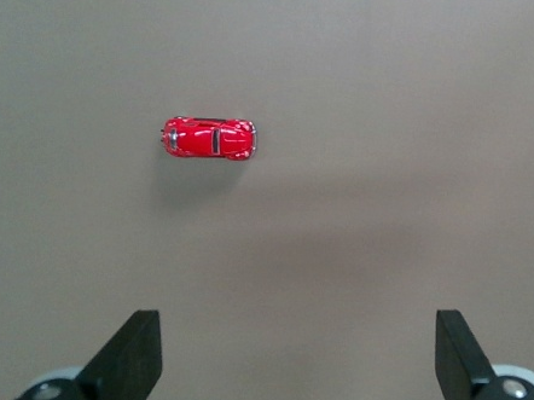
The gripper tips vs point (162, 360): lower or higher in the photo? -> higher
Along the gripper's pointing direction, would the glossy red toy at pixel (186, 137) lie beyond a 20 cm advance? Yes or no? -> yes
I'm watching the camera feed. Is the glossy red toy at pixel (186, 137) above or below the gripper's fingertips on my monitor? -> above
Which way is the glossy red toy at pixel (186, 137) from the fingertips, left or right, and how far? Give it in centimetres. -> left 15.1 cm
